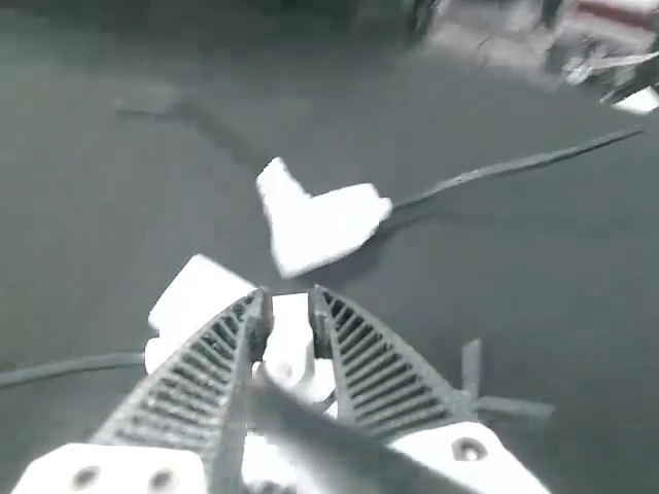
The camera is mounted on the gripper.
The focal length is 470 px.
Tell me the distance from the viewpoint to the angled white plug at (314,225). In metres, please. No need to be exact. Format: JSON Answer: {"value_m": 0.23}
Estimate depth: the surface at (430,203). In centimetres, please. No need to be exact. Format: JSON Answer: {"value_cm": 27}
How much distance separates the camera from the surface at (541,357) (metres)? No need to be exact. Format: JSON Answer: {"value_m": 0.23}
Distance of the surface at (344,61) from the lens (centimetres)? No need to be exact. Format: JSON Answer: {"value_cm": 33}
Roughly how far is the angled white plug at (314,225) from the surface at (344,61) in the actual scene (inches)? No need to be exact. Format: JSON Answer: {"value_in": 6}
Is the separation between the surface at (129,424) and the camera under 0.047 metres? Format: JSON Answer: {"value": false}
